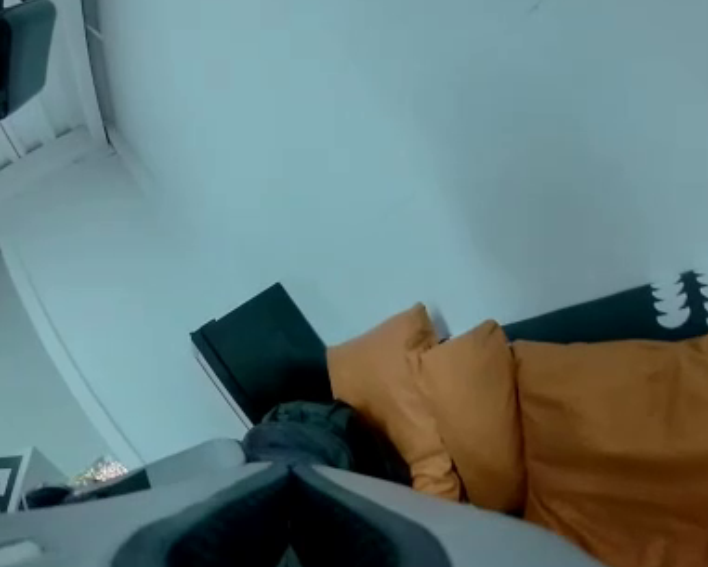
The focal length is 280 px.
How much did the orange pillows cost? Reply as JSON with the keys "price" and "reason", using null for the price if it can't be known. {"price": null, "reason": "The photo doesn't show what the pillows cost, so I can't tell."}
What's the distance from my viewpoint to the point at (318, 432)? (Unit: millimetres) Roughly is fine. 504 millimeters
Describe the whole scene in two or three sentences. The tilted view shows a room with pale, bluish-looking walls, with orange pillows and bedding in front of a dark panel at the right. Beside the pillows are a dark boxy piece of furniture and a dark, crumpled-looking bundle. Part of the gripper fills the bottom edge of the photo.
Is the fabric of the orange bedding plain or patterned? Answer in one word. Plain
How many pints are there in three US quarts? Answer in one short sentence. Three US quarts equal six US pints.
